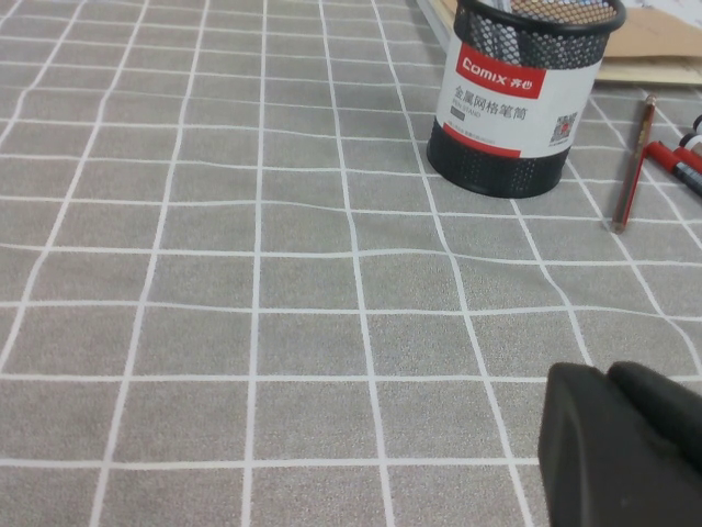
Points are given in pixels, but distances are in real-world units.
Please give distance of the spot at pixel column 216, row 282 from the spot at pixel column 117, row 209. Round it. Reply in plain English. I'd say 0.08 meters.
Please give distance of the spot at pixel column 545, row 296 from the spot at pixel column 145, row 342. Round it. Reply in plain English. I'd say 0.18 meters.
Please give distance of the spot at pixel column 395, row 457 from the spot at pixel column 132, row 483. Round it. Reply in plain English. I'd say 0.09 meters.
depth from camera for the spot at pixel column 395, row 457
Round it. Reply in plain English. I'd say 0.24 meters.
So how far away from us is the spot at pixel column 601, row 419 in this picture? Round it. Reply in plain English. Roughly 0.09 meters from the viewpoint.
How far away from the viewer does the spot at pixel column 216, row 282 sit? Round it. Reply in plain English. Roughly 0.31 meters from the viewpoint.
